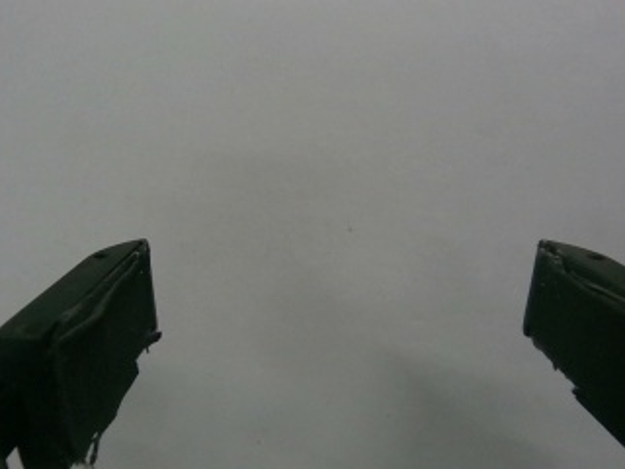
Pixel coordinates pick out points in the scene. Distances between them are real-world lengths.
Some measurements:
point-to-point distance the point at (96, 163)–the point at (434, 313) = 0.140 m
dist the point at (499, 417) to the point at (284, 42) = 0.187 m
farther object (the point at (284, 42) | the point at (448, 415)) = the point at (284, 42)
farther target (the point at (231, 114), the point at (434, 313)) = the point at (231, 114)
measured depth of the point at (499, 417) = 0.125 m
estimated depth of the point at (504, 434) = 0.122 m
